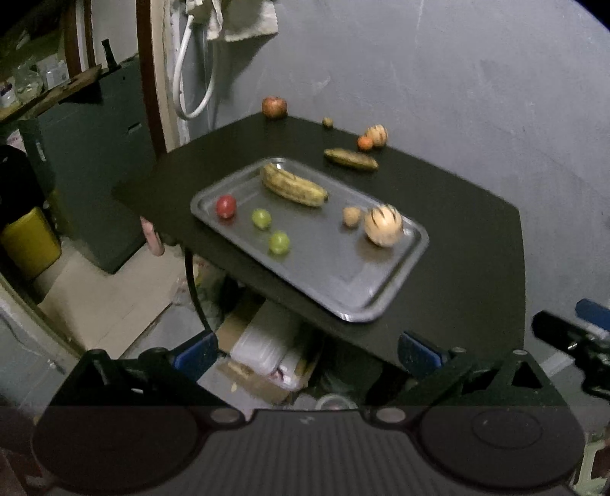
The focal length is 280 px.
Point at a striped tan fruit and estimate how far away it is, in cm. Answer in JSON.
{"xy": [383, 225], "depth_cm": 34.0}
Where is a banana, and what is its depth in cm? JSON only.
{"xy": [294, 185], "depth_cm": 40.3}
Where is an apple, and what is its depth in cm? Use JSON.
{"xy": [273, 107], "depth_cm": 61.6}
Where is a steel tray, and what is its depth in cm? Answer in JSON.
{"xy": [393, 294], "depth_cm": 31.3}
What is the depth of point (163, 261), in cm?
124.0
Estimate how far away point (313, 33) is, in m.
0.490
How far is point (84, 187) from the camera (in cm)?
84.1
